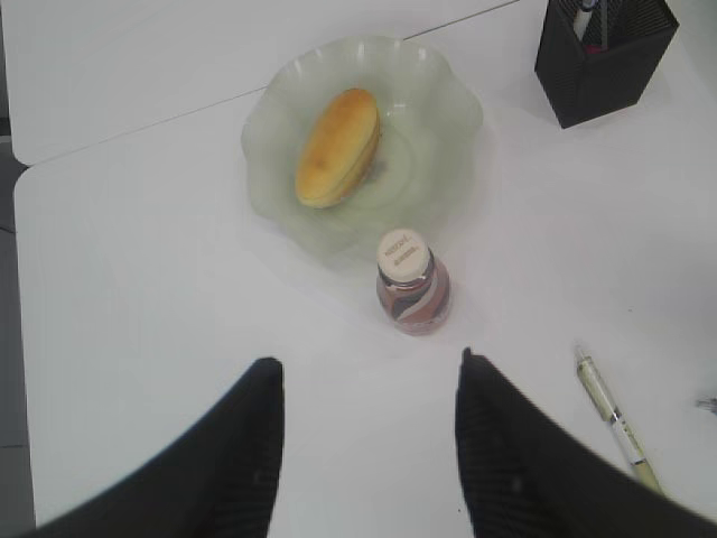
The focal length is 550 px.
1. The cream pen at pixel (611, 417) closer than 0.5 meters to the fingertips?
Yep
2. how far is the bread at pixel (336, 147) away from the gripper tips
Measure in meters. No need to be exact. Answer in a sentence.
The fingertips are 0.38 meters from the bread at pixel (336, 147).
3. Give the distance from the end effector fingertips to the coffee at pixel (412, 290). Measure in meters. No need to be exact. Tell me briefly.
Around 0.25 meters, I'd say.
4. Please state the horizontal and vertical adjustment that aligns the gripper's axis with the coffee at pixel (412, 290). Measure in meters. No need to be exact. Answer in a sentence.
The in-plane displacement from the gripper axis to the coffee at pixel (412, 290) amounts to 0.03 meters right and 0.08 meters down.
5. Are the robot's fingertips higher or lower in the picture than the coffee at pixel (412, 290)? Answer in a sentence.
The robot's fingertips are lower in the picture.
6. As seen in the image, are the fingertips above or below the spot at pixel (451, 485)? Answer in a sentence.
In the image, the fingertips are above the spot at pixel (451, 485).
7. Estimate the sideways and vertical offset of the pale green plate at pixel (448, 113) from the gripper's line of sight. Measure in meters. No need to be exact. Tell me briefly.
Just 0.08 meters right and 0.01 meters up.
